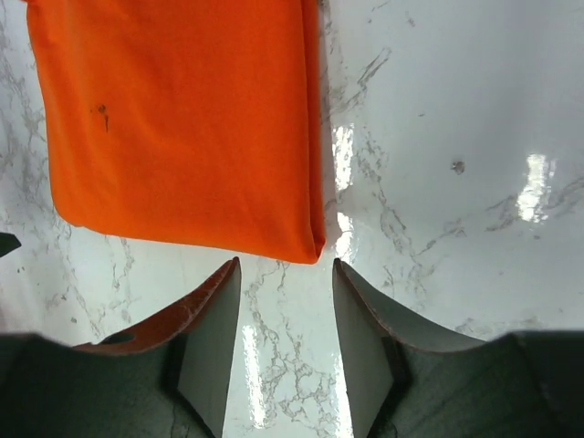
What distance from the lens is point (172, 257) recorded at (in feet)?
0.84

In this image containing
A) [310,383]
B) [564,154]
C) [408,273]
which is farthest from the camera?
[310,383]

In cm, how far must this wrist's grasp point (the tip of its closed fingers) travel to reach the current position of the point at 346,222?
5.0

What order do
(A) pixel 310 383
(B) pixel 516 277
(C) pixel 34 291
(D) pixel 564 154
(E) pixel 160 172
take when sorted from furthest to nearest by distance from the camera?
(C) pixel 34 291, (A) pixel 310 383, (E) pixel 160 172, (B) pixel 516 277, (D) pixel 564 154

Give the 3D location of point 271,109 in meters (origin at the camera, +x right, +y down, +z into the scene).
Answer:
(-0.009, -0.051, 0.164)

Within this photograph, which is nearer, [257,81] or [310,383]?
[257,81]

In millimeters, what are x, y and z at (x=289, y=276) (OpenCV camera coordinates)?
(0, 34, 210)

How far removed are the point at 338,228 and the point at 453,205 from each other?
57 mm

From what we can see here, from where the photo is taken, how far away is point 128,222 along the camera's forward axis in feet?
0.72

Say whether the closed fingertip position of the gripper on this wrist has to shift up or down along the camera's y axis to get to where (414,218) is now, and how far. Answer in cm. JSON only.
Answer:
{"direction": "up", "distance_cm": 2.1}

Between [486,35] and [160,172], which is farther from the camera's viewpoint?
[160,172]

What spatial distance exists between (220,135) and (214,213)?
41 mm

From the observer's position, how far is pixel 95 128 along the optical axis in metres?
0.21

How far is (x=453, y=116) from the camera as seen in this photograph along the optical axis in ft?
0.48

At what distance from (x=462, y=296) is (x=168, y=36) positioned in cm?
18.5

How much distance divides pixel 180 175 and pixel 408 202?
12.0cm

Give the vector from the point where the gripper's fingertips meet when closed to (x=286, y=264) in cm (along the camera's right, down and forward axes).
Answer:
(-0.1, 0.5, 6.0)

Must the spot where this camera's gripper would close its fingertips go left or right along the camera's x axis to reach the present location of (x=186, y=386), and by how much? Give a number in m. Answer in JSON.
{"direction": "left", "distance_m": 0.019}

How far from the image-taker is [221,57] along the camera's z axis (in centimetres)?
16.4

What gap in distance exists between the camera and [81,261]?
318 mm

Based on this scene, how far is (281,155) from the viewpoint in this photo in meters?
0.17

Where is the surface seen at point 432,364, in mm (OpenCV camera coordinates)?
(18, 18, 45)

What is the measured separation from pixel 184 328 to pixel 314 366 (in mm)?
161

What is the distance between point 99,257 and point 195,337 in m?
0.27

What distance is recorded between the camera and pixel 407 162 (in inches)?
6.29

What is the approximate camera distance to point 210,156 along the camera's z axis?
0.19 meters
